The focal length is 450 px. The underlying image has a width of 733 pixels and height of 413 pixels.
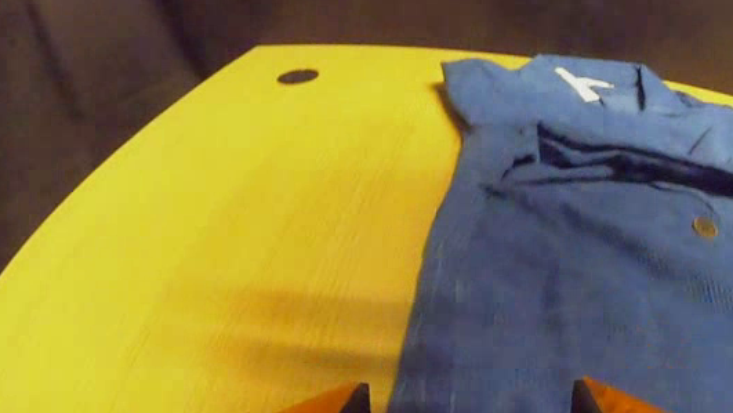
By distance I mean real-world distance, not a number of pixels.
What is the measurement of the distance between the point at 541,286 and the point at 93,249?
13.59 inches

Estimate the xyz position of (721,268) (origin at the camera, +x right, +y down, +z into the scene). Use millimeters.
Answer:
(242, 46, 229)

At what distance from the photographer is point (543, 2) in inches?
19.60

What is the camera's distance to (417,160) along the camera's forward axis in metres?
0.366

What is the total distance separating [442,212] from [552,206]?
0.267ft

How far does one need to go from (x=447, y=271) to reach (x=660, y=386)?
0.148 meters

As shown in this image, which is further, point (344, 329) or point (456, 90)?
point (456, 90)

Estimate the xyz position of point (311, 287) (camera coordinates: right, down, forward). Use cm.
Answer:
(-3.5, 5.5, 26.4)

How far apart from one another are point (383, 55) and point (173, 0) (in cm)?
39.3

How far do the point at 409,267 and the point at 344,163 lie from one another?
0.458 ft

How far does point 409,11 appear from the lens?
1.852 feet

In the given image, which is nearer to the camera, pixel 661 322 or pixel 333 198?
pixel 661 322

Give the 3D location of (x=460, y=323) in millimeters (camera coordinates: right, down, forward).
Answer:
(50, 73, 229)

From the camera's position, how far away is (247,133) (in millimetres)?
434

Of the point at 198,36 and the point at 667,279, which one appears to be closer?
the point at 667,279

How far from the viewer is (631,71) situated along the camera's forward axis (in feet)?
1.588

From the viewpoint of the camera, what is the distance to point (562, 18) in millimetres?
507

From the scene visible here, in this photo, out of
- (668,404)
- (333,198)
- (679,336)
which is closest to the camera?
(668,404)

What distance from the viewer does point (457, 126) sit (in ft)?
1.341

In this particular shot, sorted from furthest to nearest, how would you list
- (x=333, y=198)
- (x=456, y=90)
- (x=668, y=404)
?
(x=456, y=90) → (x=333, y=198) → (x=668, y=404)

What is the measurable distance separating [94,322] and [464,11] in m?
0.576

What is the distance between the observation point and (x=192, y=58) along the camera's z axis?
708 millimetres

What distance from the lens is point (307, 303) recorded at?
25.4 cm
